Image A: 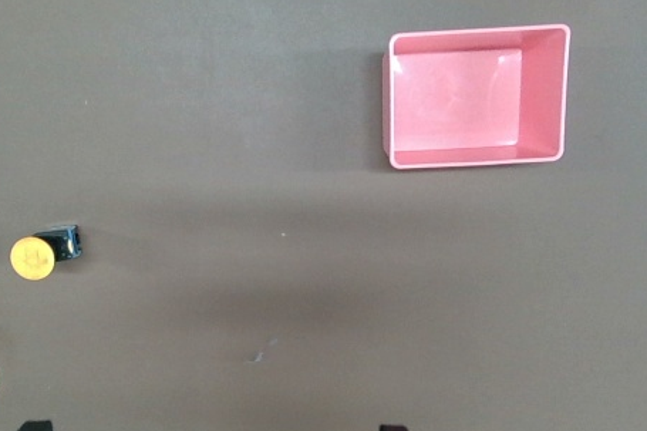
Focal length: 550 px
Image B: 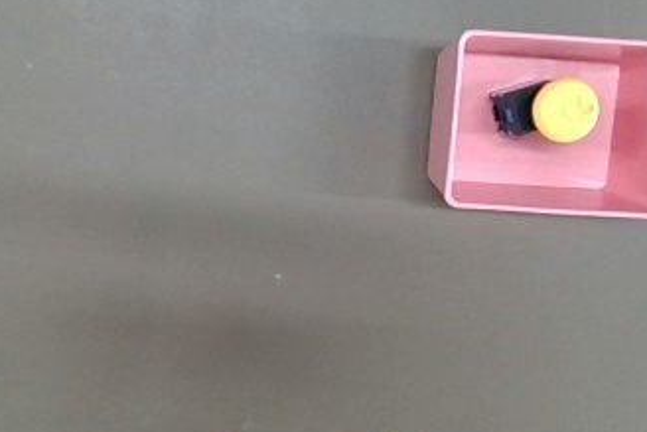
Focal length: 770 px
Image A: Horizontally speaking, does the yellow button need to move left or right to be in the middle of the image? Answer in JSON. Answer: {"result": "right"}
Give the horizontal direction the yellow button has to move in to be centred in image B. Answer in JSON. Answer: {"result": "left"}
